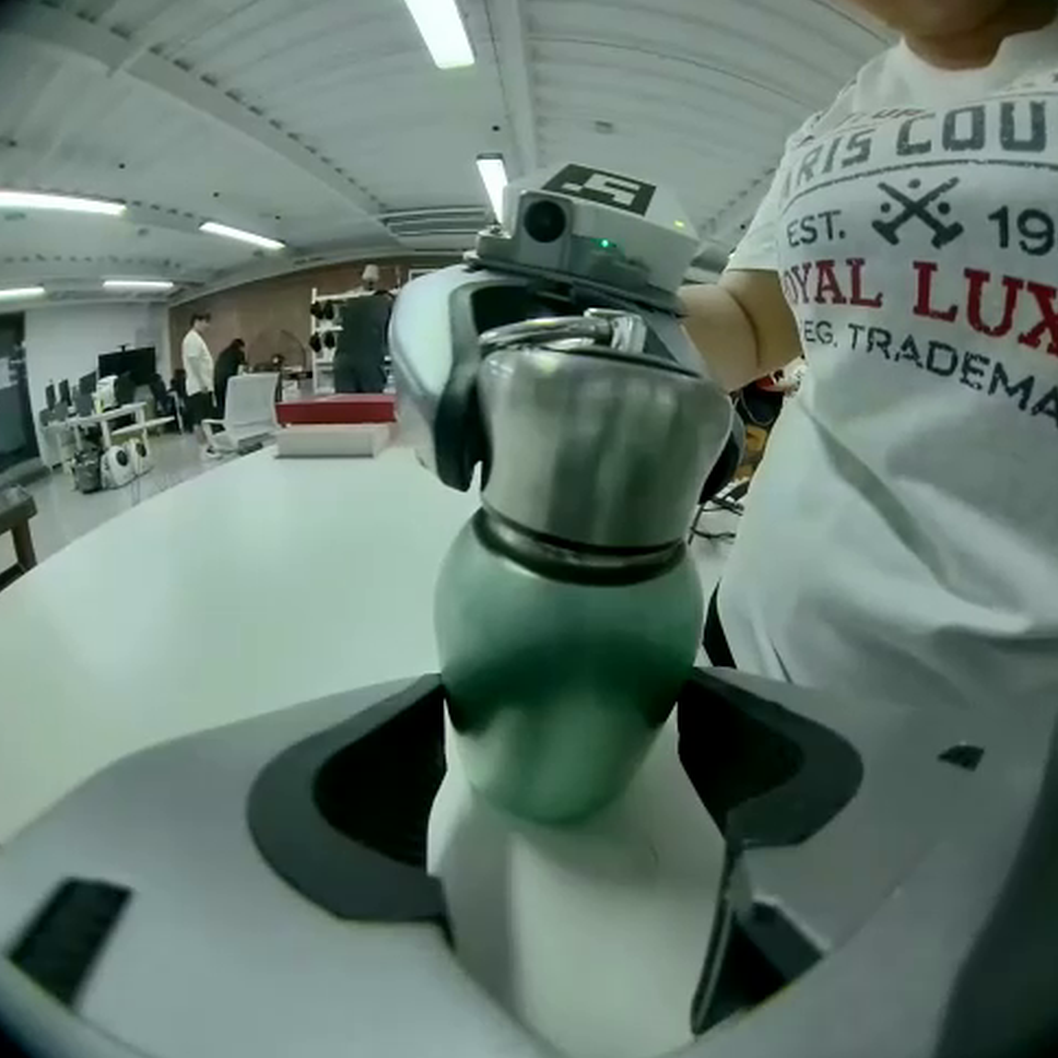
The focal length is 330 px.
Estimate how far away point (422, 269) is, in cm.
358.3
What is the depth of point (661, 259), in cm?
11.9
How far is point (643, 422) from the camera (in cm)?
6.1
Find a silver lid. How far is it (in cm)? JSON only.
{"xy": [606, 442], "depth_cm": 6.3}
